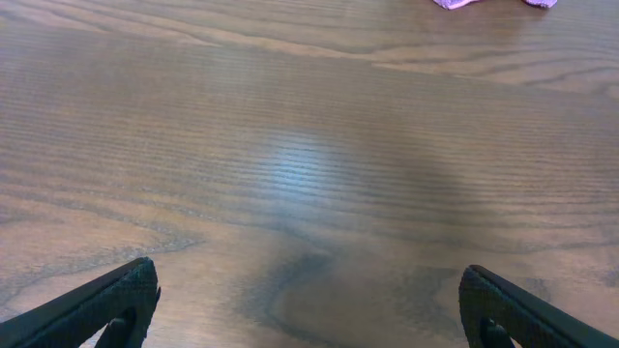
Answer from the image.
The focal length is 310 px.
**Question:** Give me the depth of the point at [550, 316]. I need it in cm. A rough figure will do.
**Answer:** 6

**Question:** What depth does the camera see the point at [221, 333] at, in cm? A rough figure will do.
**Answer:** 17

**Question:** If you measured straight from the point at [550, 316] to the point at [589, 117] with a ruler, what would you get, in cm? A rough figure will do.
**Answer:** 30

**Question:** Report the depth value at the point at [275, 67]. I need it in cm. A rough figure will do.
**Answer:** 28

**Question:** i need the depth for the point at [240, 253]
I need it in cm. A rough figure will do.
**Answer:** 19

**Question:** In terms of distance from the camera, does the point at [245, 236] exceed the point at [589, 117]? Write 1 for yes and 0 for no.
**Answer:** 0

